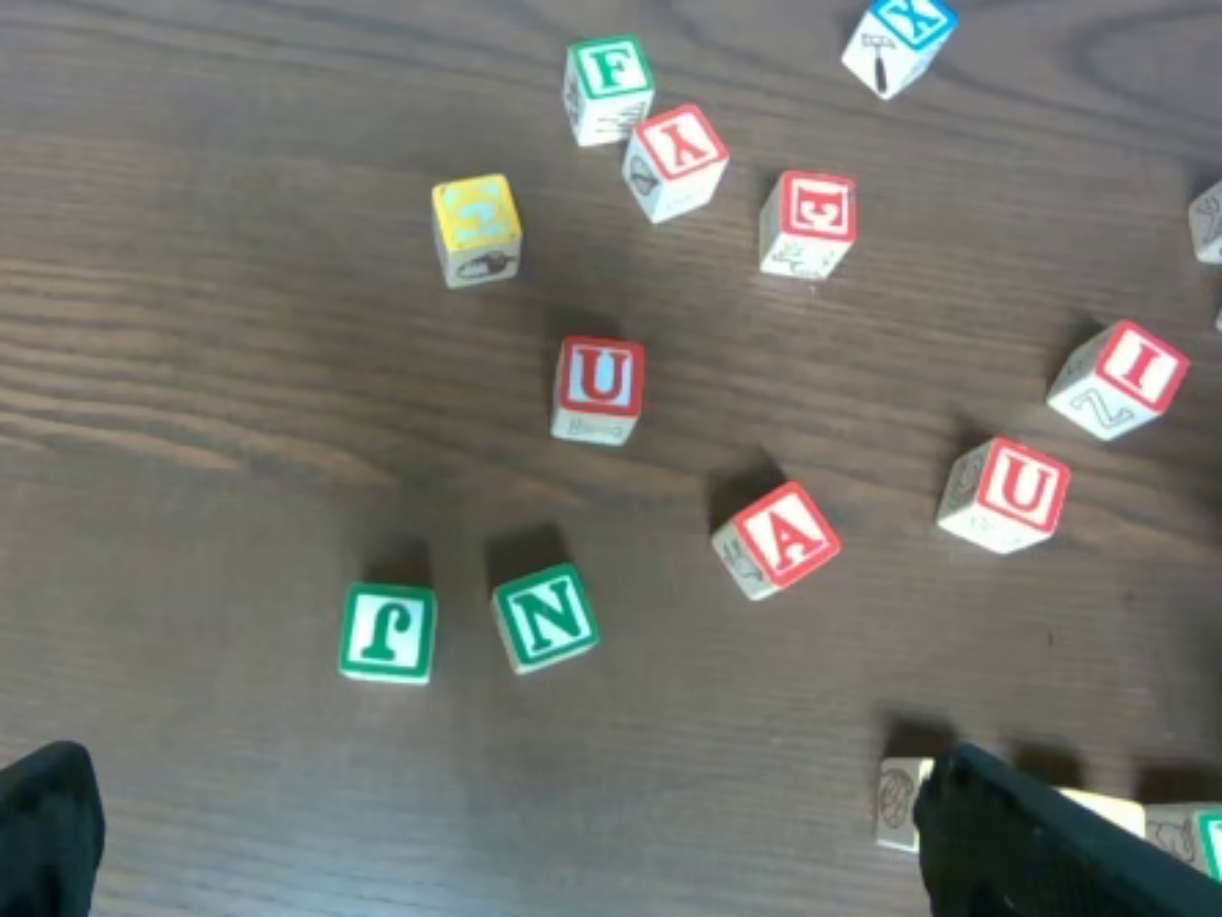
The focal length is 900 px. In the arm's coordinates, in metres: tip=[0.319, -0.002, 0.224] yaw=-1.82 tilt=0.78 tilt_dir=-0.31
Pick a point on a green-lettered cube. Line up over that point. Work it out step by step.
Green-lettered cube: at (389, 618)
Spot straight below the gripper: (454, 784)
Error right in the image ≈ -0.024 m
Error up in the image ≈ 0.053 m
Image right, in the arm's axes = (cos(yaw), sin(yaw)) = (cos(-1.82), sin(-1.82)) = (-0.247, -0.969)
Image up, in the arm's axes = (-sin(yaw), cos(yaw)) = (0.969, -0.247)
Move = error right × image right + error up × image up = -0.024 × (-0.247, -0.969) + 0.053 × (0.969, -0.247) = (0.057, 0.010) m
New position = tip + move = (0.319, -0.002) + (0.057, 0.010) = (0.376, 0.008) m
Length of the move = √(0.057² + 0.010²) = 0.058 m
Lined up before moving (within 0.02 m)? 0.058 ≥ 0.02, so no
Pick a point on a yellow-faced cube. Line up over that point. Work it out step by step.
Yellow-faced cube: at (474, 202)
Spot straight below the gripper: (454, 784)
Error right in the image ≈ 0.001 m
Error up in the image ≈ 0.215 m
Image right, in the arm's axes = (cos(yaw), sin(yaw)) = (cos(-1.82), sin(-1.82)) = (-0.247, -0.969)
Image up, in the arm's axes = (-sin(yaw), cos(yaw)) = (0.969, -0.247)
Move = error right × image right + error up × image up = 0.001 × (-0.247, -0.969) + 0.215 × (0.969, -0.247) = (0.208, -0.054) m
New position = tip + move = (0.319, -0.002) + (0.208, -0.054) = (0.527, -0.056) m
Length of the move = √(0.208² + (-0.054)²) = 0.215 m
Lined up before moving (within 0.02 m)? 0.215 ≥ 0.02, so no
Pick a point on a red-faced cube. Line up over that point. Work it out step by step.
Red-faced cube: at (774, 543)
Spot straight below the gripper: (454, 784)
Error right in the image ≈ 0.110 m
Error up in the image ≈ 0.082 m
Image right, in the arm's axes = (cos(yaw), sin(yaw)) = (cos(-1.82), sin(-1.82)) = (-0.247, -0.969)
Image up, in the arm's axes = (-sin(yaw), cos(yaw)) = (0.969, -0.247)
Move = error right × image right + error up × image up = 0.110 × (-0.247, -0.969) + 0.082 × (0.969, -0.247) = (0.052, -0.127) m
New position = tip + move = (0.319, -0.002) + (0.052, -0.127) = (0.371, -0.129) m
Length of the move = √(0.052² + (-0.127)²) = 0.137 m
Lined up before moving (within 0.02 m)? 0.137 ≥ 0.02, so no
